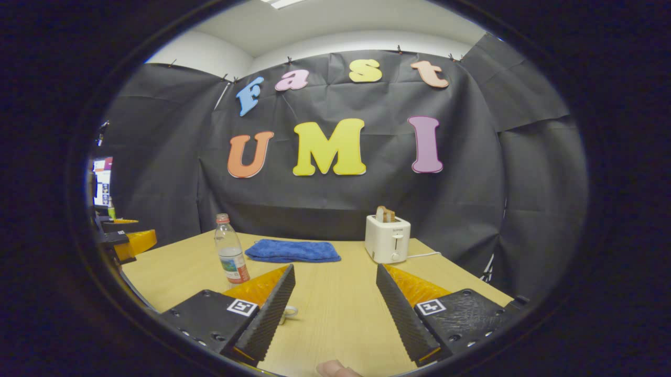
### Guess how far the spot at pixel (x=352, y=196) is from the lens. Roughly is fine. Answer in a sentence.
The range from the camera to the spot at pixel (x=352, y=196) is 77 centimeters.

### ok so the spot at pixel (x=257, y=115) and the bottle at (x=231, y=256), which one is further away from the camera in this shot
Answer in a sentence.
Looking at the spot at pixel (x=257, y=115) and the bottle at (x=231, y=256), the one further back is the spot at pixel (x=257, y=115).

### Depth-wise, which is further back, the cloth at (x=292, y=251) or the spot at pixel (x=255, y=173)? Answer in a sentence.
Ranking the cloth at (x=292, y=251) and the spot at pixel (x=255, y=173) by depth, the farther comes out as the spot at pixel (x=255, y=173).

### Quick one: the spot at pixel (x=440, y=212) nearer the lens than the spot at pixel (x=204, y=202)? Reply YES or NO.
YES

### Find out if the spot at pixel (x=350, y=269) is farther than 100 centimeters from the camera
Reply YES or NO.
NO

